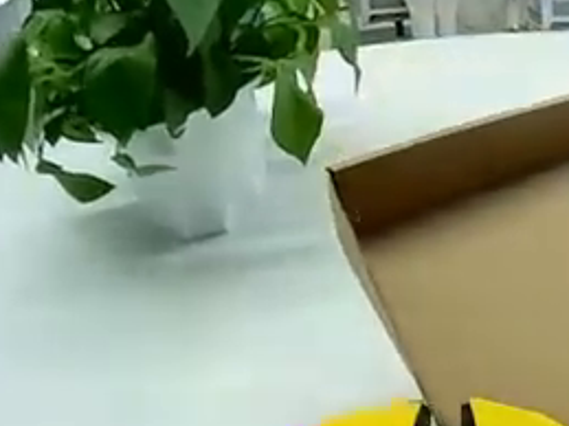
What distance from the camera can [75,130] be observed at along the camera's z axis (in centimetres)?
36.3

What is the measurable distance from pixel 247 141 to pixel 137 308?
0.179 meters

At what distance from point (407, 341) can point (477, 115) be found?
438 millimetres

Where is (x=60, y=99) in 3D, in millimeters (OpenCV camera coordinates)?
(-189, -83, 339)

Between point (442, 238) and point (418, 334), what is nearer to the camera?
point (418, 334)

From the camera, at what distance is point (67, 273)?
1.509 feet

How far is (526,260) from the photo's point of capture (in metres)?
0.175

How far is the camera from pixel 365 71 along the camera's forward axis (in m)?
0.740

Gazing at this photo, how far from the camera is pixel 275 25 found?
0.373m

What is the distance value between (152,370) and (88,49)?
237 mm

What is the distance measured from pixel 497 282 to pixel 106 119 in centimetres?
27.0

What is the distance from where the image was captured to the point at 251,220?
0.452 meters

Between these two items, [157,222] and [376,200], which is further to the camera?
[157,222]

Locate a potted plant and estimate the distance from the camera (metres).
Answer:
[176, 45], 0.303 metres

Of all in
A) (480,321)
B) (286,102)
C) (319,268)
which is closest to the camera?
(480,321)

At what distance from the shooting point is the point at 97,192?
1.527 ft

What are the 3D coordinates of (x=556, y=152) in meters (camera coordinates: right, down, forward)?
(0.134, -0.030, 0.201)

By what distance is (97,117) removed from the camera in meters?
0.306
